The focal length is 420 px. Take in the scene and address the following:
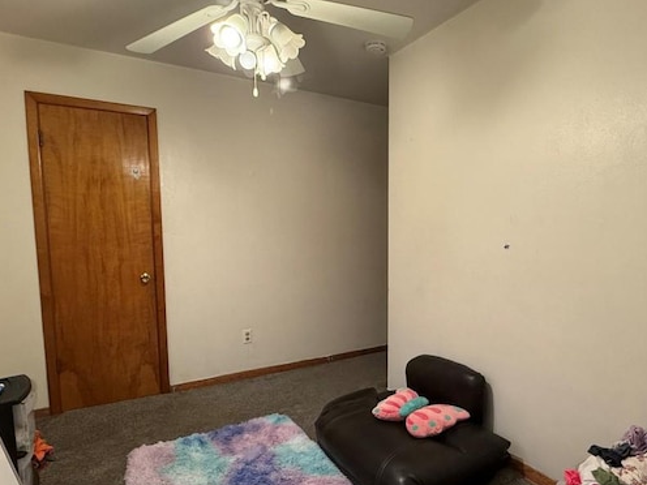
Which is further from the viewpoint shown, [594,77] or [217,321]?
[217,321]

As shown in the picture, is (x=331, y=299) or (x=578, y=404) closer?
(x=578, y=404)

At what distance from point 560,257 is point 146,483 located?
2325mm

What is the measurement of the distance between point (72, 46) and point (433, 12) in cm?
238

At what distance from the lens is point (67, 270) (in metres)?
3.05

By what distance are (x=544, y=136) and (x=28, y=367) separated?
3.51 m

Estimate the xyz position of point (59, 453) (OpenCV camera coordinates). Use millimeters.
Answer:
(-1534, 1235, 2469)

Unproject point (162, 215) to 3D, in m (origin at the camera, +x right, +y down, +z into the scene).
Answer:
(-1.22, -0.19, 3.29)

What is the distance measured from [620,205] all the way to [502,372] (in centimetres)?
104

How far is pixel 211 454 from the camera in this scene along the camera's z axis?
2.35 meters

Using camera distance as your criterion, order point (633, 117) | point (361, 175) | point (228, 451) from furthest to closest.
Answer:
point (361, 175) → point (228, 451) → point (633, 117)

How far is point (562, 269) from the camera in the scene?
1873 millimetres

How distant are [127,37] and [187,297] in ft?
6.04

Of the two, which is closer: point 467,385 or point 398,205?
point 467,385

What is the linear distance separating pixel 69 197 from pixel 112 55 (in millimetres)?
1042

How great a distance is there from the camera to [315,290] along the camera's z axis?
397cm

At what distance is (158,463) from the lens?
2285 mm

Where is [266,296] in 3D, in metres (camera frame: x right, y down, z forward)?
(-0.50, 0.49, 3.73)

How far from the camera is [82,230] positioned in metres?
3.08

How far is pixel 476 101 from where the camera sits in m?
2.32

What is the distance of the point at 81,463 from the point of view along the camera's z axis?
235cm

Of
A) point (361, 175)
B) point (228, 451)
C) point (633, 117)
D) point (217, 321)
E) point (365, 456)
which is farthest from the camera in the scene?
point (361, 175)

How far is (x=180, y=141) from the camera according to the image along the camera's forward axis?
3347 millimetres
